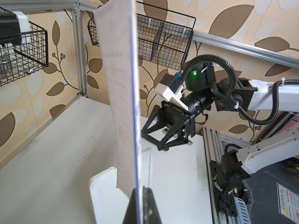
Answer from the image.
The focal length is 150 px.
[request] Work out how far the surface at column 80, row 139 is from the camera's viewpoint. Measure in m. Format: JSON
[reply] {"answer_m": 0.59}
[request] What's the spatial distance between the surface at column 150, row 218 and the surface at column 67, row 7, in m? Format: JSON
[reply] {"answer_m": 0.74}
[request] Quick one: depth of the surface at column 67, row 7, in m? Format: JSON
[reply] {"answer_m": 0.57}
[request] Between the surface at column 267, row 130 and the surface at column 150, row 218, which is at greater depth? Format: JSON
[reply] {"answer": "surface at column 267, row 130"}
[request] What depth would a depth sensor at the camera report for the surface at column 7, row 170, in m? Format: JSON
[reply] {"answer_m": 0.44}
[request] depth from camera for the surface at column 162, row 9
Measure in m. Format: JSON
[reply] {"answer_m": 0.57}
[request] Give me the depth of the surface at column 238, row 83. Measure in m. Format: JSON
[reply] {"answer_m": 0.36}
